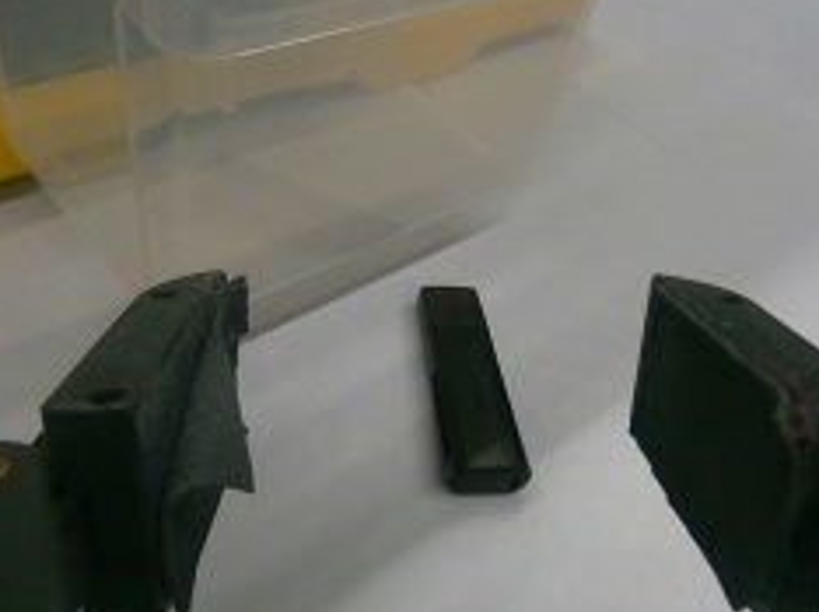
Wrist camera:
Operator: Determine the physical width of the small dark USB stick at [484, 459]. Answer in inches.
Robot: 0.6 inches
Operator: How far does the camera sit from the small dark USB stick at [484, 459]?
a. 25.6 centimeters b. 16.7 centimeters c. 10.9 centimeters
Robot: b. 16.7 centimeters
